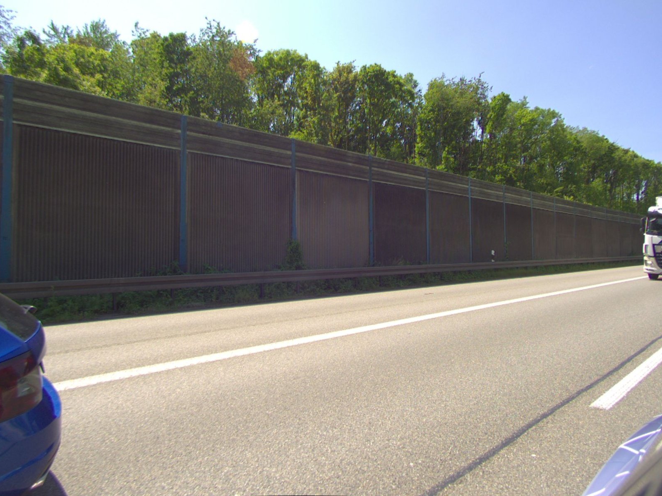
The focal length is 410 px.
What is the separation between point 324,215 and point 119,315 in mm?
8170

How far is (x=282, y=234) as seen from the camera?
13.6 metres

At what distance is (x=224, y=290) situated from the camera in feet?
35.5

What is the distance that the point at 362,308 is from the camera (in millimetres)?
9552

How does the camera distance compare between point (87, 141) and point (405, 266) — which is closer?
point (87, 141)

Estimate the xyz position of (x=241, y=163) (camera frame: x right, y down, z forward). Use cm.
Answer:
(-280, -250, 1253)

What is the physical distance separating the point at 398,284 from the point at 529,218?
15654 millimetres

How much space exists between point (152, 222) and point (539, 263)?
2170cm

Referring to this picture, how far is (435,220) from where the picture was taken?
19789mm

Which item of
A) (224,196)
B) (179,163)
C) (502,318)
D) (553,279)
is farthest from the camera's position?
(553,279)

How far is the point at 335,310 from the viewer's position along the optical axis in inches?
367

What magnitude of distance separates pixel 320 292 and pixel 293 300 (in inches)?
66.9

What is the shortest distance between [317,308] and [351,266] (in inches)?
251

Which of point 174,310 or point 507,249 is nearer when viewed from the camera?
point 174,310

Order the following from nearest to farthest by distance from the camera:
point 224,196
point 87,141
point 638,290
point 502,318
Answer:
point 502,318, point 87,141, point 224,196, point 638,290

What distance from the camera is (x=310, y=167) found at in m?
14.6

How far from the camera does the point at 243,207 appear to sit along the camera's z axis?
12516 mm

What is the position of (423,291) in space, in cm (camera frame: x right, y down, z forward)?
(298, 135, 1353)

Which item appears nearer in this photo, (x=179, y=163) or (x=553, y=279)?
(x=179, y=163)

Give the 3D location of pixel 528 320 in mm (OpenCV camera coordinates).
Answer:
(3924, 1388, 8515)

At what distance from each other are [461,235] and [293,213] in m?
10.8

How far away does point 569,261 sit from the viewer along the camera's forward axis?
2765cm

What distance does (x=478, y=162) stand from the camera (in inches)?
3028
